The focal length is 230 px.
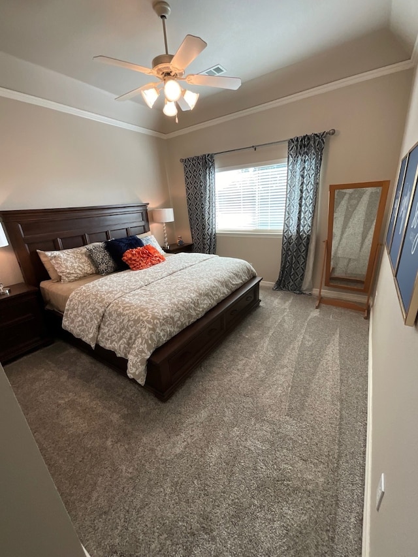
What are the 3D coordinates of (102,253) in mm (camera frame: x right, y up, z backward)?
(-1350, 322, -2854)

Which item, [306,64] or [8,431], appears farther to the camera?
[306,64]

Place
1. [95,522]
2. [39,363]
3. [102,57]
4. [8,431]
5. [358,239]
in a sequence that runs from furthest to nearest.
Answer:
[358,239] > [39,363] > [102,57] > [95,522] > [8,431]

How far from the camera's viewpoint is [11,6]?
1723mm

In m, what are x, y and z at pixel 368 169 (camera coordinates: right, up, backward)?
(1.94, 1.33, -2.74)

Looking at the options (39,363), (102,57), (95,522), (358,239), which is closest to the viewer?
(95,522)

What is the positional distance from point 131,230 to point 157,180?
117 cm

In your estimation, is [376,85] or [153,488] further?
[376,85]

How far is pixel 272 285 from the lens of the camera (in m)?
3.86

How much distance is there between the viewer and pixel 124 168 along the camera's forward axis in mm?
3613

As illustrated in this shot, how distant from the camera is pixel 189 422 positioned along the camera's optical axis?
1.61m

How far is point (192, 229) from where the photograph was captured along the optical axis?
4320mm

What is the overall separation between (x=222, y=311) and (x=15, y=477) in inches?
69.7

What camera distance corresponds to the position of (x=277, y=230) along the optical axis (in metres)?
3.65

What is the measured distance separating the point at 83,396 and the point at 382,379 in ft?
7.14

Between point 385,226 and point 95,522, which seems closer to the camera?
point 95,522

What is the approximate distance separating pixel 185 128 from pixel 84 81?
1.59m

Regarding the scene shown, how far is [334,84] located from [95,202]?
3.43 metres

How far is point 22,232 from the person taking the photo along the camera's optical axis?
2.55 meters

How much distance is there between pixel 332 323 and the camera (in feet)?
8.76

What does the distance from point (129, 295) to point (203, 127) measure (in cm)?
324

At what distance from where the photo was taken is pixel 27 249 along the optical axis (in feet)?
8.54

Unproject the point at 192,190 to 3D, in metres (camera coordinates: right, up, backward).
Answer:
(-0.29, 1.59, -4.08)
